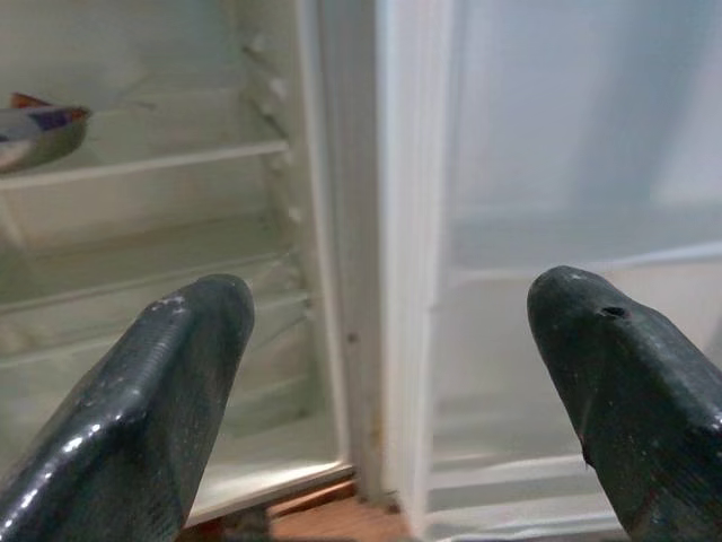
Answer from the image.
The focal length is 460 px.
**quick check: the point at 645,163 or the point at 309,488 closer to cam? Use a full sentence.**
Checking the point at 645,163 against the point at 309,488, the one with less depth is the point at 645,163.

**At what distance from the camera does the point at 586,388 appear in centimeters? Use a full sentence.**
Along the camera's viewing axis, the point at 586,388 is 8 cm out.

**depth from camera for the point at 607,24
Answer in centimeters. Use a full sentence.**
The estimated depth of the point at 607,24 from the camera is 25 cm.

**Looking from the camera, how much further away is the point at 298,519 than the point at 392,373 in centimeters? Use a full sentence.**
The point at 298,519 is more remote from the camera than the point at 392,373 by 22 cm.

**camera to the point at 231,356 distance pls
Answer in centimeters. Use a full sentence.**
The distance between the camera and the point at 231,356 comes out to 9 cm.

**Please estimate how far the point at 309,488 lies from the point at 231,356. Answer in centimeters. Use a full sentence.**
The direct distance between the point at 309,488 and the point at 231,356 works out to 58 cm.

